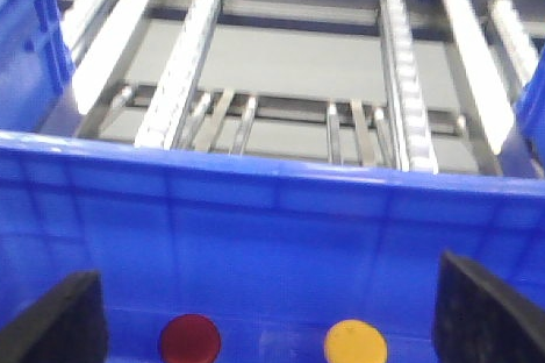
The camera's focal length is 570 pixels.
Prompt: Suppose someone rolled the red button seen at (189, 337) directly at the yellow button seen at (356, 349). Would it head toward the left or right of the photo?
Response: right

Prompt: If the red button seen at (189, 337) were knocked directly away from the yellow button seen at (356, 349), would it slide toward the left or right edge of the picture?
Response: left

